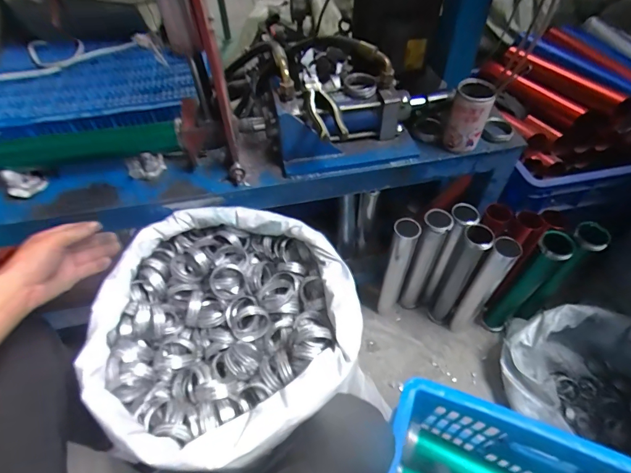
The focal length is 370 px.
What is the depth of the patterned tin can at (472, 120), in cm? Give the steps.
Edges: (480, 79), (457, 153)
Physical size across the line of sight ≈ 13.7 cm
Size in the image = √((480 − 457)² + (153 − 79)²) = 77 px
Distance from the camera = focal length × physical size ÷ size in the image = 370 × 13.7 ÷ 77 = 65.8 cm
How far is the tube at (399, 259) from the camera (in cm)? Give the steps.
Edges: (407, 217), (386, 313)
Physical size across the line of sight ≈ 24.8 cm
Size in the image = √((407 − 386)² + (313 − 217)²) = 98 px
Distance from the camera = focal length × physical size ÷ size in the image = 370 × 24.8 ÷ 98 = 93.6 cm
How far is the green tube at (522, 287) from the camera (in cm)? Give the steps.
Edges: (567, 234), (482, 323)
Physical size across the line of sight ≈ 29.2 cm
Size in the image = √((567 − 482)² + (323 − 234)²) = 123 px
Distance from the camera = focal length × physical size ÷ size in the image = 370 × 29.2 ÷ 123 = 87.8 cm
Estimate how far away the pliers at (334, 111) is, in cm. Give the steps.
Edges: (310, 74), (341, 140)
Physical size across the line of sight ≈ 12.0 cm
Size in the image = √((341 − 310)² + (140 − 74)²) = 73 px
Distance from the camera = focal length × physical size ÷ size in the image = 370 × 12.0 ÷ 73 = 60.8 cm
